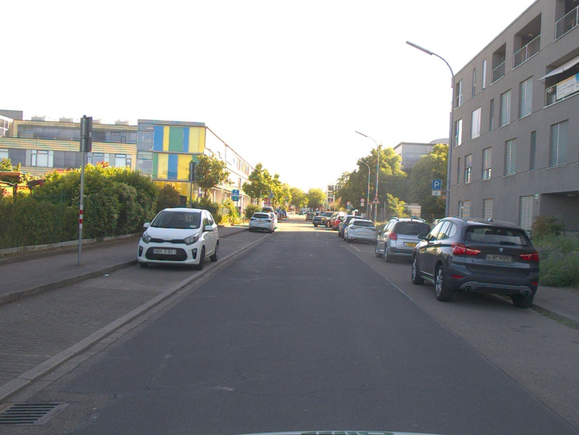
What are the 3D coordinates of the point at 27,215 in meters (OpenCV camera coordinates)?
(-6.22, -0.05, 14.17)

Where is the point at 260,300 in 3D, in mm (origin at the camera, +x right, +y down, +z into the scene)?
(-525, 1439, 10734)

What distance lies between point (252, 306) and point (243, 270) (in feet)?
18.5

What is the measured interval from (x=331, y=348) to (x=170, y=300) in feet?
14.5

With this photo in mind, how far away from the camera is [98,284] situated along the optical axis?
11.6 m

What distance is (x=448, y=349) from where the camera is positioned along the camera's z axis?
7.08 meters

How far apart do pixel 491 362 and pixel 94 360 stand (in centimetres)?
438

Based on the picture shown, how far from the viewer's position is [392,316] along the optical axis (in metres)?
9.16

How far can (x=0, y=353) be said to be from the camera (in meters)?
6.24

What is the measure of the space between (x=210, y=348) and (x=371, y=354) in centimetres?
186

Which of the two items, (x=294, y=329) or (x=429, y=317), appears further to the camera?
(x=429, y=317)

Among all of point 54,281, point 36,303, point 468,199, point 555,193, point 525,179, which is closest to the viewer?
point 36,303

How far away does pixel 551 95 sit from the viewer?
35286mm

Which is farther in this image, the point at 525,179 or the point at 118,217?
the point at 525,179

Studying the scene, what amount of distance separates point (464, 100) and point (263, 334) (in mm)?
50653

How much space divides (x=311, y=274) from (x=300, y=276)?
0.63m

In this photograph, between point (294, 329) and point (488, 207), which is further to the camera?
point (488, 207)

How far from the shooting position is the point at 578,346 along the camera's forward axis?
25.3 feet

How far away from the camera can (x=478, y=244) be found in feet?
34.2

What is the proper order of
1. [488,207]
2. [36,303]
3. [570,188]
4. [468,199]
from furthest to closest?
[468,199] → [488,207] → [570,188] → [36,303]

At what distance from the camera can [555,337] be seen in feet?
27.0

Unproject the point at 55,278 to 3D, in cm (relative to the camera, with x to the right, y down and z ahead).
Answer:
(-445, 110, 1134)

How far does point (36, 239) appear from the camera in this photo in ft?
48.8
